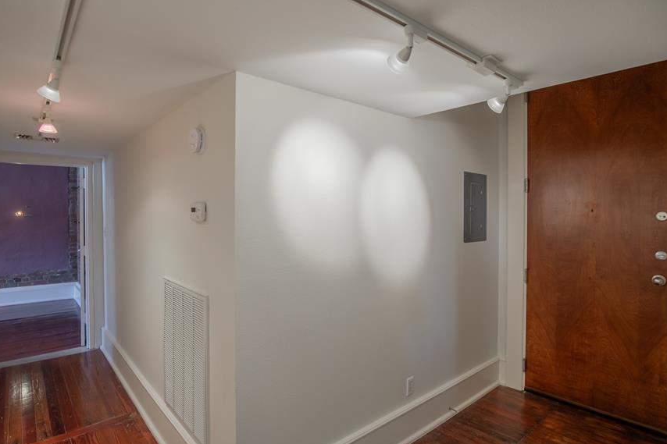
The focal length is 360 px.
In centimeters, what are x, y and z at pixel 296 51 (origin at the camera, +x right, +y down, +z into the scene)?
(-16, -71, 148)

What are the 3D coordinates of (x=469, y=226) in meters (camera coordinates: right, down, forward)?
(1.12, 0.04, 3.10)

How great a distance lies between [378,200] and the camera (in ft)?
7.74

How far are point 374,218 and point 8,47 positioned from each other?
1.96 m

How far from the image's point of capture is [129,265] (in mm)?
3207

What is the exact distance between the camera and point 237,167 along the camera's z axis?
1.69 meters

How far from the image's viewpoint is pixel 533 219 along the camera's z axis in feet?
10.7

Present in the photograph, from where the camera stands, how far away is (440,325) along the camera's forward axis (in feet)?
9.35

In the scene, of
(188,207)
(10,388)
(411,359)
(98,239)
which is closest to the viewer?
(188,207)

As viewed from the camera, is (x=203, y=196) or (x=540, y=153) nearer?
(x=203, y=196)

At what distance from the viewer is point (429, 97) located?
216cm

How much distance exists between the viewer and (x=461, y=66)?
5.55 feet

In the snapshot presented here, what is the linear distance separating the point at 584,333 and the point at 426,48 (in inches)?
107

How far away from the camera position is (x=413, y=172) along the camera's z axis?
261 centimetres

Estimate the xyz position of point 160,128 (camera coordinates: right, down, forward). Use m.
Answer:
(-1.26, -0.68, 2.52)

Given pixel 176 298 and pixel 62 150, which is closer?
pixel 176 298

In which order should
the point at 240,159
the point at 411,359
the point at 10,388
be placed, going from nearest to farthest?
the point at 240,159, the point at 411,359, the point at 10,388

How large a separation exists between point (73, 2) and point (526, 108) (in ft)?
10.9

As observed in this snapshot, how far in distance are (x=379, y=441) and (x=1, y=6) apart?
9.13 ft

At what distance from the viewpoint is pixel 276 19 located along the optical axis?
1.22 metres

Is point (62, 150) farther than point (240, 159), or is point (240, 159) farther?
point (62, 150)

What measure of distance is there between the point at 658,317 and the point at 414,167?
1.97 metres

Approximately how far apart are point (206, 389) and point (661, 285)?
3.07 m
